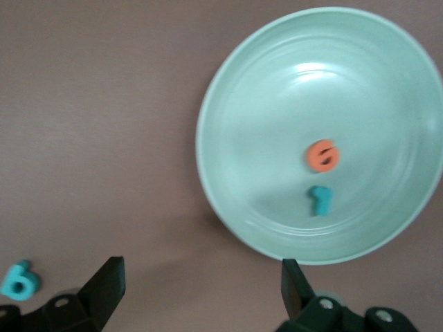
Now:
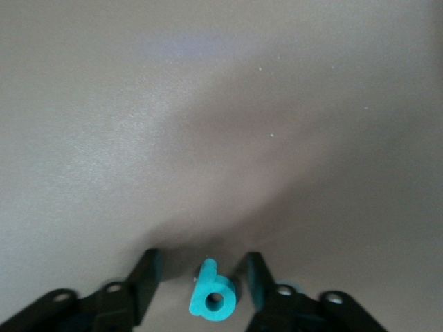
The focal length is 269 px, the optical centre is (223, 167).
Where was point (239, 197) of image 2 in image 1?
[49, 226]
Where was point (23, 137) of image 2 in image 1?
out of view
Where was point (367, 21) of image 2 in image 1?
[138, 143]
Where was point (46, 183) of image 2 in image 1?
out of view
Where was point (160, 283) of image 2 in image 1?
out of view
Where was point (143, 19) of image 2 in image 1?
[3, 109]
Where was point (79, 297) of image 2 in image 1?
on the gripper
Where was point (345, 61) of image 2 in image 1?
[123, 162]
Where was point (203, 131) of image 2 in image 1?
[31, 182]
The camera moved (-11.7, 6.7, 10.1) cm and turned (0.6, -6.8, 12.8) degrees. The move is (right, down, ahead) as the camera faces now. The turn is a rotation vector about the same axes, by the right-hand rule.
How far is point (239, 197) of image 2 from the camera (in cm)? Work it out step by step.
In image 1: (49, 226)
Lens distortion: small
Corrected for the turn = (49, 226) rotated by (-0.6, 6.8, -12.8) degrees = (107, 257)
Disparity in x = 107 - 239 = -132 px
Pixels from centre = 107 - 223 = -116 px
Depth = (focal length * move right - pixels from centre * move ahead) / disparity = (269 * (-11.7) - (-116) * 10.1) / (-132) = (-3147.3 - (-1171.6)) / (-132) = -1975.7 / (-132) = 15.0 cm
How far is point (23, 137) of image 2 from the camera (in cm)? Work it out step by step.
In image 1: out of view, so can't triangulate
Estimated depth ≈ 14.4 cm
